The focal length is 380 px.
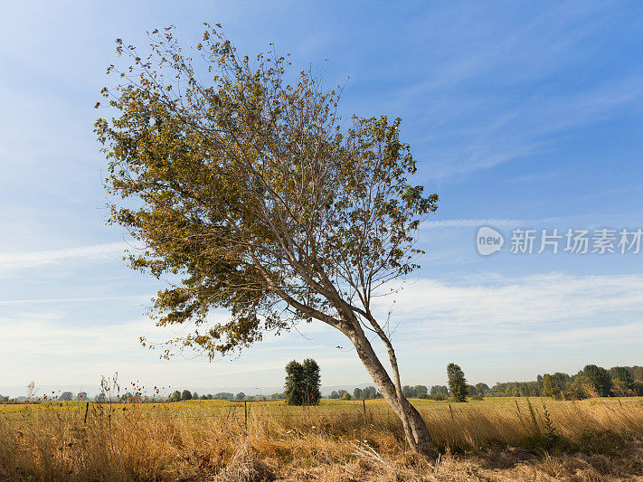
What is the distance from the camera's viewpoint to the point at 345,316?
409 inches

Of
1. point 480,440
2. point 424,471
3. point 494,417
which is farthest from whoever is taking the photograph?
point 494,417

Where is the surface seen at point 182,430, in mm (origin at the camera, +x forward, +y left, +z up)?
(9488, 3534, -4771)

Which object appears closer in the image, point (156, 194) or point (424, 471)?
point (424, 471)

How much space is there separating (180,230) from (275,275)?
2878 mm

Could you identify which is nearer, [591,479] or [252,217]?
[591,479]

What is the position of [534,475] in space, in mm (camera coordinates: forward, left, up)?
(7455, -4170, -4576)

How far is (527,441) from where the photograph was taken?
10359 mm

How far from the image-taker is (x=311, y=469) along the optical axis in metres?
7.56

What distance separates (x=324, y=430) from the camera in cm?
1045

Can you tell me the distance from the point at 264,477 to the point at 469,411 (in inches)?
325

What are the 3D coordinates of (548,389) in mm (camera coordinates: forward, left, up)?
(77945, -46358, -30250)

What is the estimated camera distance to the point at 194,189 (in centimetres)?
1016

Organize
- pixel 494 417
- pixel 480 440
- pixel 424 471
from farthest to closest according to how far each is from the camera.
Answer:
pixel 494 417 > pixel 480 440 > pixel 424 471

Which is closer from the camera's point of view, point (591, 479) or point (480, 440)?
point (591, 479)

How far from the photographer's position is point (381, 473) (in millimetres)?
7327

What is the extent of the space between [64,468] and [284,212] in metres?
7.04

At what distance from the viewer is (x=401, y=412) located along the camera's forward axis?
890cm

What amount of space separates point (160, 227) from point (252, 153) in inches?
124

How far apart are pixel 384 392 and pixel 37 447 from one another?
7310 millimetres

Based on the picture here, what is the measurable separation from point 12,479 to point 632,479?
38.1ft

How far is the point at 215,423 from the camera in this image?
9.73 meters

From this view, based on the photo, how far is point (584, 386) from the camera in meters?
14.9
